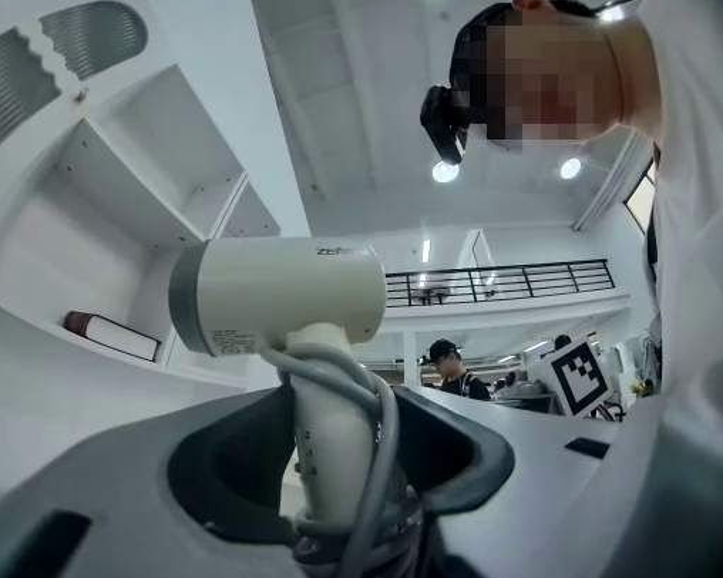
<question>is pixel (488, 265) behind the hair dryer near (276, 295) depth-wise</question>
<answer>yes</answer>
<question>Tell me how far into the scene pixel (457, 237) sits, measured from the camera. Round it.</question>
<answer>5.0 metres</answer>
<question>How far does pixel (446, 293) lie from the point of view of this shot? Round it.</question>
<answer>4.3 metres</answer>
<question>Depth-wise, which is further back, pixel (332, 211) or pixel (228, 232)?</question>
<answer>pixel (332, 211)</answer>
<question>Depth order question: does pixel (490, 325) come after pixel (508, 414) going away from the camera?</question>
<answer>yes</answer>
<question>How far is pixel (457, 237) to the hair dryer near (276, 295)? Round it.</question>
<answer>5.6 metres</answer>
